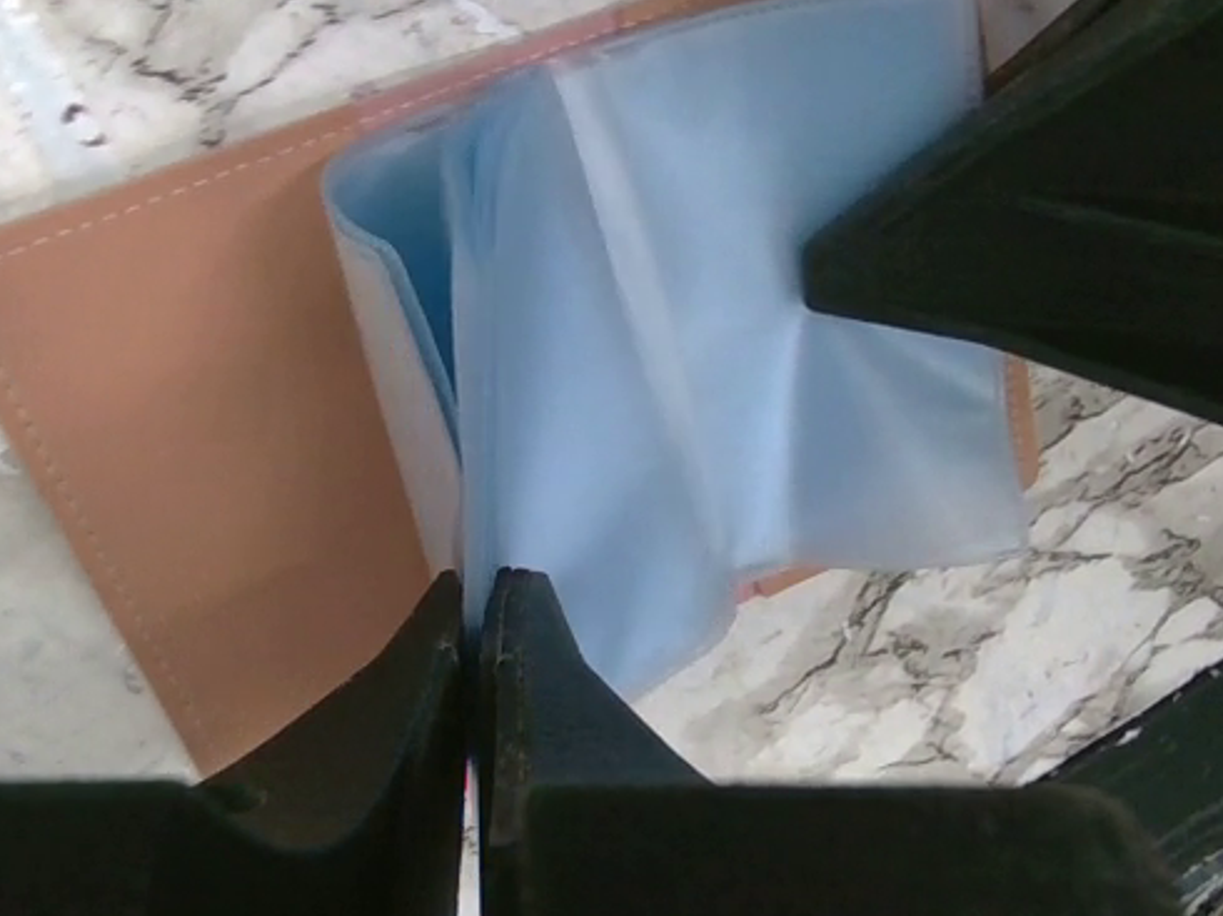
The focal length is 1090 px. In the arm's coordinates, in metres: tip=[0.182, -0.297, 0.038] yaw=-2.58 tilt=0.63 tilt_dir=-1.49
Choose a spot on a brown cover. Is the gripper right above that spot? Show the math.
Brown cover: at (143, 313)
Where the gripper would land: (449, 538)
Error right in the picture ≈ -0.041 m
Error up in the picture ≈ 0.036 m
Picture right, in the arm's axes = (cos(yaw), sin(yaw)) = (cos(-2.58), sin(-2.58)) = (-0.846, -0.533)
Picture up, in the arm's axes = (-sin(yaw), cos(yaw)) = (0.533, -0.846)
Move = error right × picture right + error up × picture up = -0.041 × (-0.846, -0.533) + 0.036 × (0.533, -0.846) = (0.054, -0.009) m
Goal = tip + move = (0.182, -0.297) + (0.054, -0.009) = (0.236, -0.306) m
Length of the move = √(0.054² + (-0.009)²) = 0.055 m
Lined up (within 0.02 m)? 0.055 ≥ 0.02, so no
